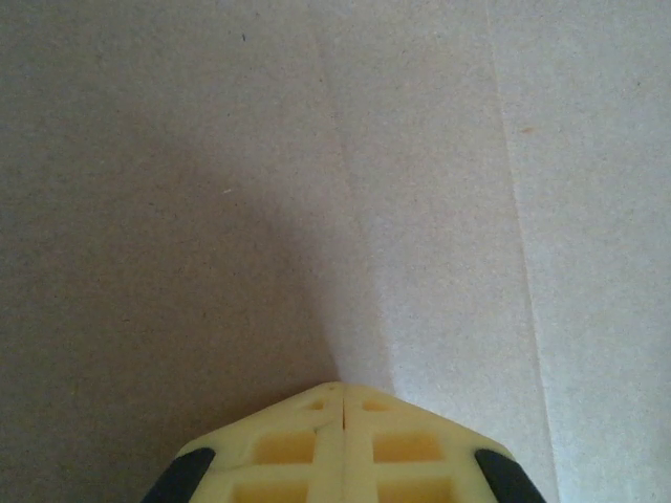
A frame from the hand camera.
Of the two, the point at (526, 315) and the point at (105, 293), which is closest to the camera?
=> The point at (105, 293)
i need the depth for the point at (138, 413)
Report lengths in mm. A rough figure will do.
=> 79 mm
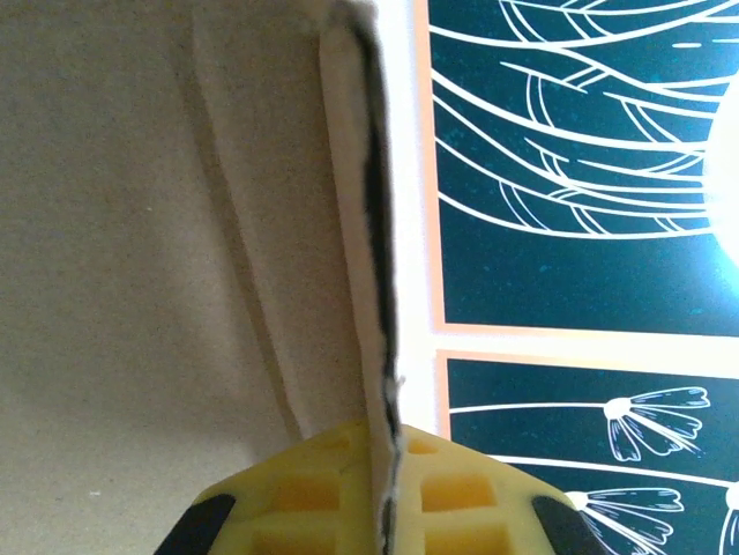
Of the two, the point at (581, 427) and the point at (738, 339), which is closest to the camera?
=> The point at (738, 339)
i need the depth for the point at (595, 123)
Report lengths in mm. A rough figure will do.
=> 337 mm
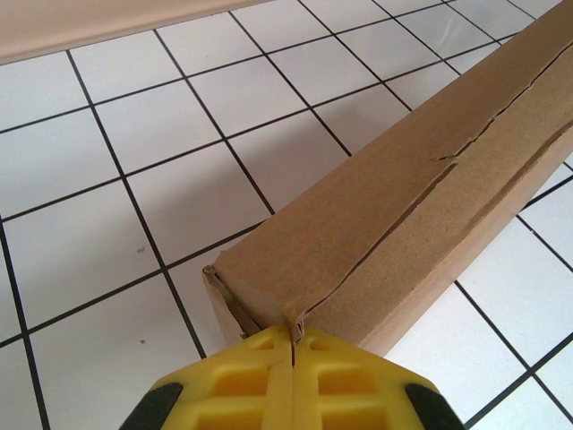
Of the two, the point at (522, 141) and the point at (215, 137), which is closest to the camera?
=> The point at (522, 141)
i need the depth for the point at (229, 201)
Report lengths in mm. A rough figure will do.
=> 310 mm
